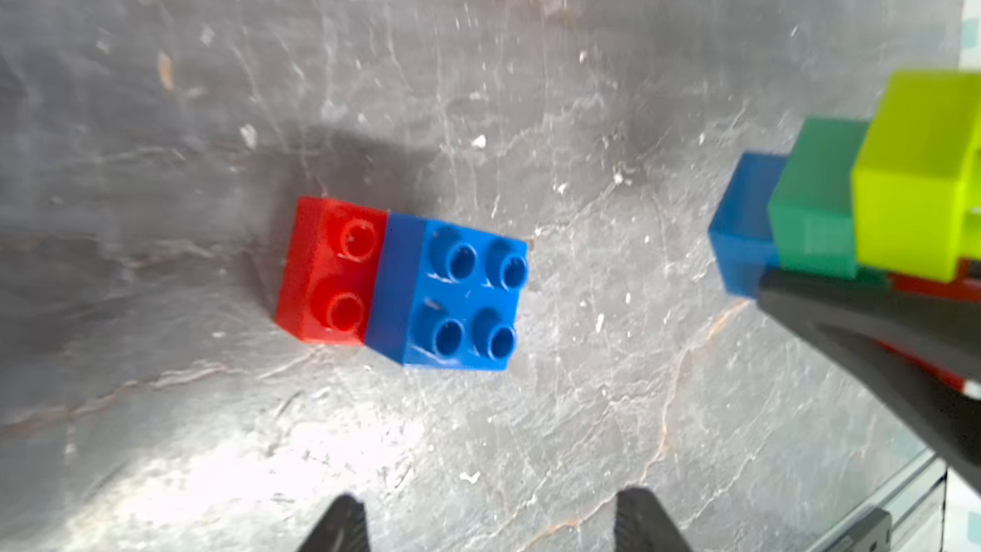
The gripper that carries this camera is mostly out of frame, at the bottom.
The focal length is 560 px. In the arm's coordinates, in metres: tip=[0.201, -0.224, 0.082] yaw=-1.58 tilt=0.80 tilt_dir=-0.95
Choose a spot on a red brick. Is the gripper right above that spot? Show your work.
Red brick: at (331, 270)
Where the gripper would land: (318, 405)
Gap right in the image ≈ -0.004 m
Gap up in the image ≈ 0.037 m
Image right, in the arm's axes = (cos(yaw), sin(yaw)) = (cos(-1.58), sin(-1.58)) = (-0.009, -1.000)
Image up, in the arm's axes = (-sin(yaw), cos(yaw)) = (1.000, -0.009)
Move = gap right × image right + gap up × image up = -0.004 × (-0.009, -1.000) + 0.037 × (1.000, -0.009) = (0.037, 0.004) m
New position = tip + move = (0.201, -0.224) + (0.037, 0.004) = (0.238, -0.220) m
Length of the move = √(0.037² + 0.004²) = 0.037 m
Lined up (within 0.02 m)? 0.037 ≥ 0.02, so no
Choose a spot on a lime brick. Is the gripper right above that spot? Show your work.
Lime brick: at (924, 177)
Where the gripper would land: (318, 405)
Gap right in the image ≈ 0.084 m
Gap up in the image ≈ 0.056 m
Image right, in the arm's axes = (cos(yaw), sin(yaw)) = (cos(-1.58), sin(-1.58)) = (-0.009, -1.000)
Image up, in the arm's axes = (-sin(yaw), cos(yaw)) = (1.000, -0.009)
Move = gap right × image right + gap up × image up = 0.084 × (-0.009, -1.000) + 0.056 × (1.000, -0.009) = (0.055, -0.085) m
New position = tip + move = (0.201, -0.224) + (0.055, -0.085) = (0.256, -0.309) m
Length of the move = √(0.055² + (-0.085)²) = 0.101 m
Lined up (within 0.02 m)? 0.101 ≥ 0.02, so no
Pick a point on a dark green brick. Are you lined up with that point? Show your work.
Dark green brick: at (812, 211)
Where the gripper would land: (318, 405)
Gap right in the image ≈ 0.094 m
Gap up in the image ≈ 0.049 m
Image right, in the arm's axes = (cos(yaw), sin(yaw)) = (cos(-1.58), sin(-1.58)) = (-0.009, -1.000)
Image up, in the arm's axes = (-sin(yaw), cos(yaw)) = (1.000, -0.009)
Move = gap right × image right + gap up × image up = 0.094 × (-0.009, -1.000) + 0.049 × (1.000, -0.009) = (0.048, -0.094) m
New position = tip + move = (0.201, -0.224) + (0.048, -0.094) = (0.249, -0.318) m
Length of the move = √(0.048² + (-0.094)²) = 0.106 m
Lined up (within 0.02 m)? 0.106 ≥ 0.02, so no
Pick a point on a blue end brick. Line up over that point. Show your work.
Blue end brick: at (745, 230)
Where the gripper would land: (318, 405)
Gap right in the image ≈ 0.104 m
Gap up in the image ≈ 0.043 m
Image right, in the arm's axes = (cos(yaw), sin(yaw)) = (cos(-1.58), sin(-1.58)) = (-0.009, -1.000)
Image up, in the arm's axes = (-sin(yaw), cos(yaw)) = (1.000, -0.009)
Move = gap right × image right + gap up × image up = 0.104 × (-0.009, -1.000) + 0.043 × (1.000, -0.009) = (0.042, -0.104) m
New position = tip + move = (0.201, -0.224) + (0.042, -0.104) = (0.243, -0.328) m
Length of the move = √(0.042² + (-0.104)²) = 0.112 m
Lined up before moving (within 0.02 m)? 0.112 ≥ 0.02, so no
